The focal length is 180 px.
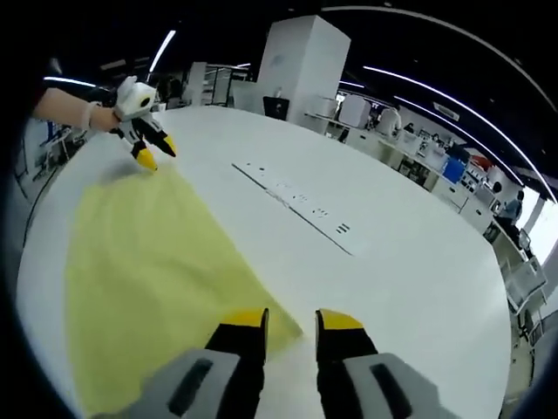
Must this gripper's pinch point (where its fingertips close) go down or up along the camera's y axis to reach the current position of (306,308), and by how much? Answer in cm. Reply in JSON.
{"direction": "down", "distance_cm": 2.3}

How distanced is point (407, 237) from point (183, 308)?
13.50 inches

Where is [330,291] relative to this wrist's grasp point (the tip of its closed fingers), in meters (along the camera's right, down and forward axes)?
(0.031, 0.015, 0.045)

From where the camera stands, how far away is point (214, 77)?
408.4cm

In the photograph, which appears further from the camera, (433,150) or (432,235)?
(433,150)

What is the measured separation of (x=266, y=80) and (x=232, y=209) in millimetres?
3165

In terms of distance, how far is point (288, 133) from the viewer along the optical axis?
71.0 centimetres

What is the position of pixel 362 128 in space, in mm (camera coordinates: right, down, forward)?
(945, -1204, 2017)

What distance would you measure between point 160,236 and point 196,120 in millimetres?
841

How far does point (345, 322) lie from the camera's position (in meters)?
0.088

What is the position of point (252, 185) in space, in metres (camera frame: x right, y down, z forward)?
(-0.063, -0.063, 0.306)

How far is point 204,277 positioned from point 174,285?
1.18 inches

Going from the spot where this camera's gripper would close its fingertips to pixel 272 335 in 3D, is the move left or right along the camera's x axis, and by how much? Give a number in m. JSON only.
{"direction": "left", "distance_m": 0.024}

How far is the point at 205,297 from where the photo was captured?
13.5 centimetres

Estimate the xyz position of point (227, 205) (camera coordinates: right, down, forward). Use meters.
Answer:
(-0.087, -0.023, 0.247)

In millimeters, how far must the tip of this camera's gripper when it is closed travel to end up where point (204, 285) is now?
87

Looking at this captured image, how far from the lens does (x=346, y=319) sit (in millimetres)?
91

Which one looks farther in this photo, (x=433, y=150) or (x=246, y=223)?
(x=433, y=150)

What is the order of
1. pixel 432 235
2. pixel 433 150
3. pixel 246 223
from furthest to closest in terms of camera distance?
pixel 433 150
pixel 432 235
pixel 246 223

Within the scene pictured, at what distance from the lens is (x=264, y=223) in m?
0.235

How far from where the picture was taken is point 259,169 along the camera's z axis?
0.359m

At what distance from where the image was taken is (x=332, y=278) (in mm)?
187

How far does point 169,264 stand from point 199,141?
43.8cm

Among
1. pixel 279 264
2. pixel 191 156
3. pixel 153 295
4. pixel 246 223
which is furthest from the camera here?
pixel 191 156

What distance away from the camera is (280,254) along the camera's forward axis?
0.656 ft

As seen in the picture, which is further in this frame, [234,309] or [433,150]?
[433,150]

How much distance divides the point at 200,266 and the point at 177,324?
6.2cm
